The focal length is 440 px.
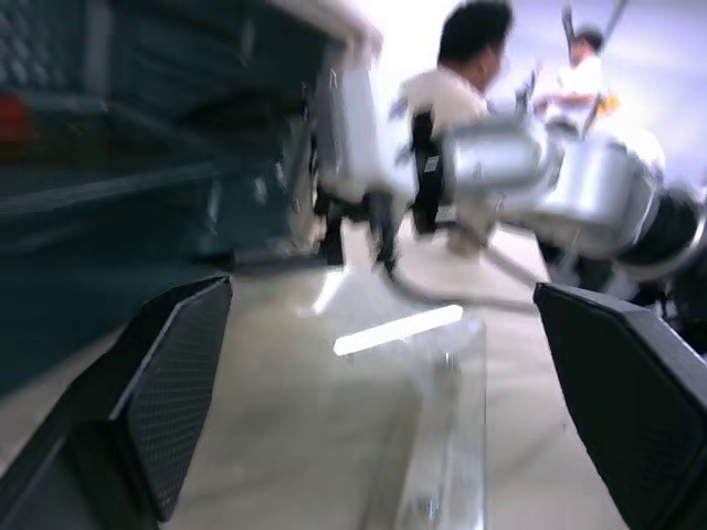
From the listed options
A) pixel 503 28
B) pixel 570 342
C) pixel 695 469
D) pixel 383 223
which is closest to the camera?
pixel 695 469

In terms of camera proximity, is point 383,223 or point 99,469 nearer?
point 99,469

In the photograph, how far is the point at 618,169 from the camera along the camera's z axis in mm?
269

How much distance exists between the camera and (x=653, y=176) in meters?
0.274

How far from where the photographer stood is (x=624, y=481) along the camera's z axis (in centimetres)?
6.9

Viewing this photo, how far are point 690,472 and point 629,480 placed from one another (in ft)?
0.040

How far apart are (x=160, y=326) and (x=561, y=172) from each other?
26.0cm

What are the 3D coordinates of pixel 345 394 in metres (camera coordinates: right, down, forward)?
(-0.005, 0.081, 0.275)

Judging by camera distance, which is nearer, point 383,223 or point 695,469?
point 695,469

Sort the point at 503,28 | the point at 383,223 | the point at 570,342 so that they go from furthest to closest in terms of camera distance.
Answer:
the point at 503,28 > the point at 383,223 > the point at 570,342

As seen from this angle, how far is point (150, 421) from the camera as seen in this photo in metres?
0.062

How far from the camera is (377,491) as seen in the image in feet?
0.724

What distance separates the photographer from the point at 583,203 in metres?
0.268

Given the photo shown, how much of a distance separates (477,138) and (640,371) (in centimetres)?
21.0

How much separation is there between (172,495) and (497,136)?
24.4 centimetres

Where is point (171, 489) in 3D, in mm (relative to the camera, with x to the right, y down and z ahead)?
(-28, 35, 67)

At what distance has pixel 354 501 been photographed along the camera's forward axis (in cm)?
21.2

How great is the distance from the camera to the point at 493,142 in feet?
0.825

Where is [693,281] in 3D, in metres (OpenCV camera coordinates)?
(0.236, 0.010, 0.298)

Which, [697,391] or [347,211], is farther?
[347,211]

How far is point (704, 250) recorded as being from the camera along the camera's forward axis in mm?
284

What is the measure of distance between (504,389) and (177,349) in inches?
11.40
